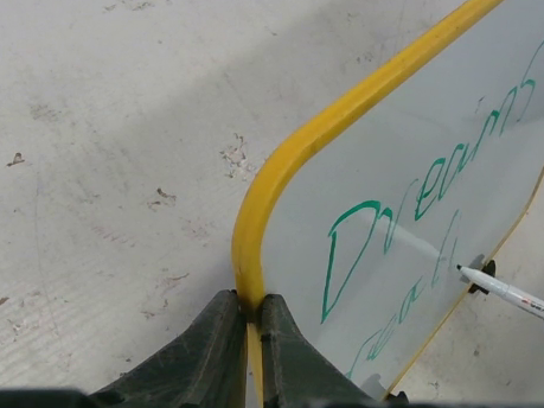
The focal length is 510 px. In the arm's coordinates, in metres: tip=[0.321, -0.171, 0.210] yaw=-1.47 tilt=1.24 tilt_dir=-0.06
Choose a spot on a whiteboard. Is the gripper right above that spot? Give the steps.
Whiteboard: at (392, 190)
Where the gripper would land: (127, 361)
Offset right in the picture ≈ 0.053 m
Offset up in the picture ≈ 0.046 m
Picture right, in the arm's axes = (cos(yaw), sin(yaw)) = (cos(-1.47), sin(-1.47)) = (0.101, -0.995)
Picture up, in the arm's axes = (-sin(yaw), cos(yaw)) = (0.995, 0.101)
Move = offset right · picture right + offset up · picture up = 0.053 · (0.101, -0.995) + 0.046 · (0.995, 0.101) = (0.051, -0.048) m
Goal = tip + move = (0.321, -0.171) + (0.051, -0.048) = (0.372, -0.219) m
Distance to move = √(0.051² + (-0.048)²) = 0.070 m
Lined up (within 0.02 m)? 0.070 ≥ 0.02, so no
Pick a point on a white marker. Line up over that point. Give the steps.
White marker: at (536, 306)
Where the gripper would land: (127, 361)
Offset right in the picture ≈ 0.213 m
Offset up in the picture ≈ 0.031 m
Picture right, in the arm's axes = (cos(yaw), sin(yaw)) = (cos(-1.47), sin(-1.47)) = (0.101, -0.995)
Picture up, in the arm's axes = (-sin(yaw), cos(yaw)) = (0.995, 0.101)
Move = offset right · picture right + offset up · picture up = 0.213 · (0.101, -0.995) + 0.031 · (0.995, 0.101) = (0.052, -0.209) m
Goal = tip + move = (0.321, -0.171) + (0.052, -0.209) = (0.373, -0.380) m
Distance to move = √(0.052² + (-0.209)²) = 0.215 m
Lined up before the move (within 0.02 m)? 0.215 ≥ 0.02, so no
